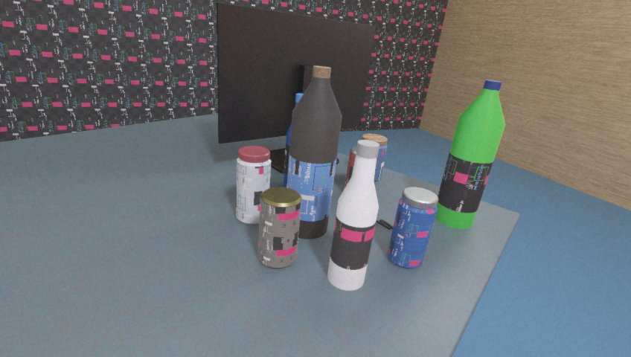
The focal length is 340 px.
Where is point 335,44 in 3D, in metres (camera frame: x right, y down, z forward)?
(0.056, -0.383, 0.961)

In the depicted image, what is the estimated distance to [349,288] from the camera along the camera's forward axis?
52.3 centimetres

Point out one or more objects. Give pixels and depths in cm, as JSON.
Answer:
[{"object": "jar", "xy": [251, 181], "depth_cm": 62.8}, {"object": "bottle", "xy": [471, 158], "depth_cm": 68.0}]

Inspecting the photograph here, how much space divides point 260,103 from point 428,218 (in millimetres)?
533

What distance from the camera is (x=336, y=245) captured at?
0.507 metres

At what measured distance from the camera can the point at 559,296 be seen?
5.398 ft

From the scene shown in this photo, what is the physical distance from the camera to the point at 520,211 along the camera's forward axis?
98.24 inches

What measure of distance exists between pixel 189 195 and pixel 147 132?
50.3 cm

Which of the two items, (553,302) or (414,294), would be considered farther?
(553,302)

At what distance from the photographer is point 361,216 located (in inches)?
18.61

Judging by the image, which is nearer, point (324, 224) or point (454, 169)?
point (324, 224)

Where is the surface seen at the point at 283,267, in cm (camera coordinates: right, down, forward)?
(-5.3, 14.6, 55.3)

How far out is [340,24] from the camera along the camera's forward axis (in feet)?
3.105

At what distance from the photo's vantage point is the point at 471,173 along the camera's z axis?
0.690 meters

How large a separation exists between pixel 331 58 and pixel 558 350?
1.429 metres

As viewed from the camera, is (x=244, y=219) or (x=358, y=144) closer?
(x=358, y=144)

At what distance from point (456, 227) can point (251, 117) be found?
0.563 m

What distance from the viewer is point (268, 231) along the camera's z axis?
526 mm
